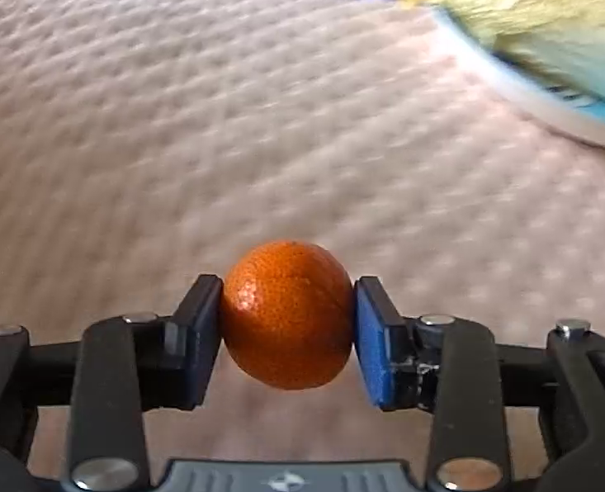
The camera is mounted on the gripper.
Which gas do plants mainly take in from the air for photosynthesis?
Carbon dioxide
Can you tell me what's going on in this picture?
A black robotic gripper is holding a small orange citrus fruit above a pale pinkish textured cloth, with part of a plate or bowl holding something yellow-green in the top right corner.
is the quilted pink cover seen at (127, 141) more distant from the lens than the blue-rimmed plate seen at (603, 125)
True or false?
false
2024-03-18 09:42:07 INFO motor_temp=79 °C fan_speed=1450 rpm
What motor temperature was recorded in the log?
The log recorded a motor temperature of 79 °C.
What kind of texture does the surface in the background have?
It has a bumpy, quilted texture of small raised dimples.
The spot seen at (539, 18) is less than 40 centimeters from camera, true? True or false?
true
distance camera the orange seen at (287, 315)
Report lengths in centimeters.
approximately 13.6 centimeters
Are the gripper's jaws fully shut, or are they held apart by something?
Held apart, gripping an object
